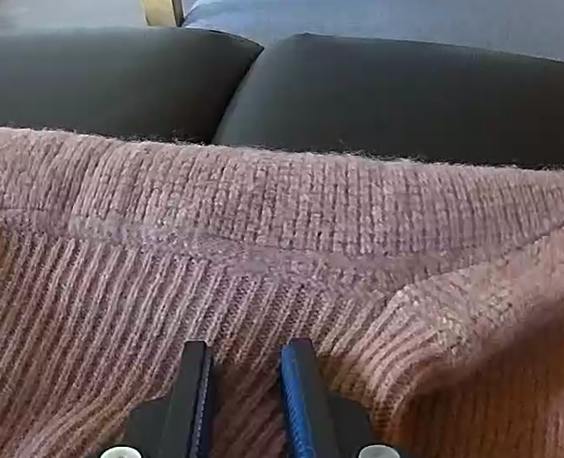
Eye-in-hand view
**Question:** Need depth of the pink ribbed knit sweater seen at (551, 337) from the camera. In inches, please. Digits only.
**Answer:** 4.7

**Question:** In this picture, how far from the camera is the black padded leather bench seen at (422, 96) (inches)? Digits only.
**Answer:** 8.9

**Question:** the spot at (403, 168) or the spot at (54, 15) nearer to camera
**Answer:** spot at (403, 168)

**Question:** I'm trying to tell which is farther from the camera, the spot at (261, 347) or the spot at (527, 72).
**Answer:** spot at (527, 72)

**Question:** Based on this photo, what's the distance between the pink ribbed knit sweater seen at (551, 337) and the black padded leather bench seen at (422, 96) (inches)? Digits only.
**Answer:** 5.4

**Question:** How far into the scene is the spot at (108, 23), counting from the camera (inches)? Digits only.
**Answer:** 58.8

